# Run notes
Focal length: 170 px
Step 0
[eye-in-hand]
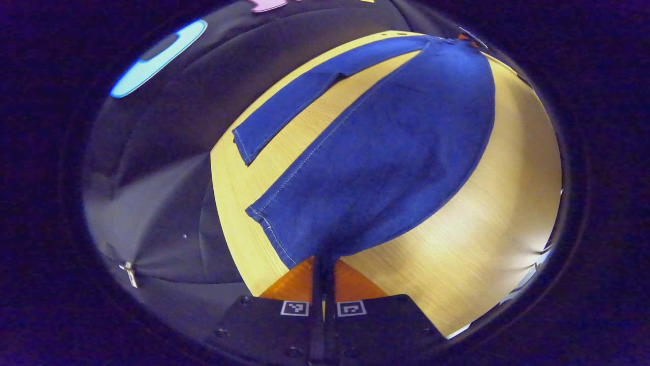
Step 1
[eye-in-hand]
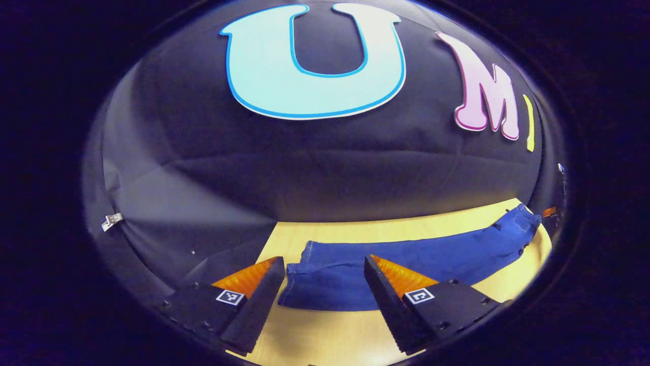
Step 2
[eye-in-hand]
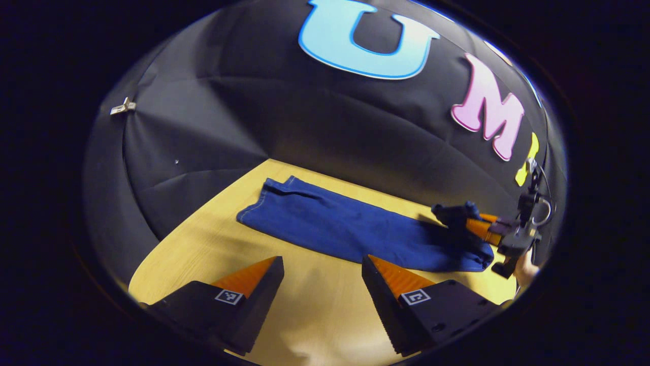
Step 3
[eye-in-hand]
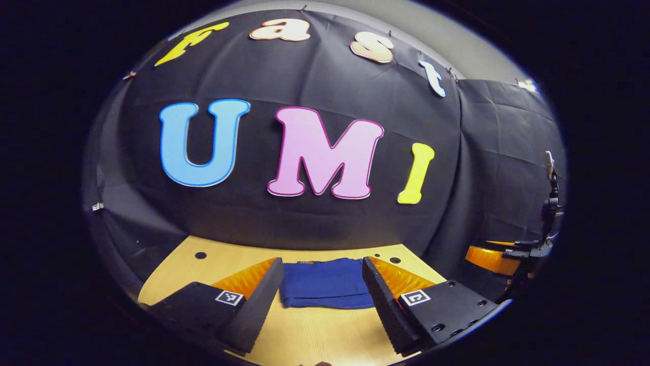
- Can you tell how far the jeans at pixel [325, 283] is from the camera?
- 46.9 cm
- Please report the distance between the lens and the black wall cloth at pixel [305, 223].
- 56.9 cm
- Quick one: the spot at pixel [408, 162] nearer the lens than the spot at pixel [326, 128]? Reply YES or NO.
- NO
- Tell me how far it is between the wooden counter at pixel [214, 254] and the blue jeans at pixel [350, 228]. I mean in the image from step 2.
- 26.3 cm
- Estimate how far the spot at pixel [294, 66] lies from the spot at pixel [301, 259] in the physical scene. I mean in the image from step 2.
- 45.0 cm
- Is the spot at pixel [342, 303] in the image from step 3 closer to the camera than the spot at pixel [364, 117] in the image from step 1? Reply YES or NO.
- NO
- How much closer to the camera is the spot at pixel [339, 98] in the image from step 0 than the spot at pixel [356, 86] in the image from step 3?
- 21.0 cm
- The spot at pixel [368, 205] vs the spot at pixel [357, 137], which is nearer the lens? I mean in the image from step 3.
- the spot at pixel [357, 137]
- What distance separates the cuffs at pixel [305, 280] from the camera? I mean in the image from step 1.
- 29.0 cm
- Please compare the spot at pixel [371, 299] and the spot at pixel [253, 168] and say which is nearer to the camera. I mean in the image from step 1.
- the spot at pixel [371, 299]
